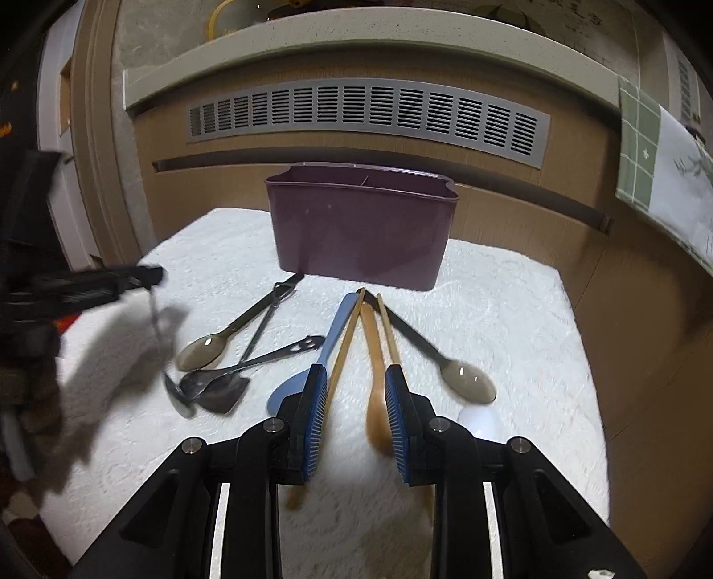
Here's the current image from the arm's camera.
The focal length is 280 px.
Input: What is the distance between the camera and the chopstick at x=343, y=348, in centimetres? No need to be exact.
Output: Depth: 22 cm.
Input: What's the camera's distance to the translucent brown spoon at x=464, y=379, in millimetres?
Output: 197 mm from the camera.
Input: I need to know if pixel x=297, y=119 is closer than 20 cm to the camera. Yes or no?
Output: No
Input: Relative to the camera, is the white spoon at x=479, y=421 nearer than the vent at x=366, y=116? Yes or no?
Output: Yes
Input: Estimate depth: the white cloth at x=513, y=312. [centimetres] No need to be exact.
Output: Roughly 26 cm from the viewpoint.
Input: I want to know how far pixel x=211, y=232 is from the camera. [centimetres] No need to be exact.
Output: Looks like 38 cm.
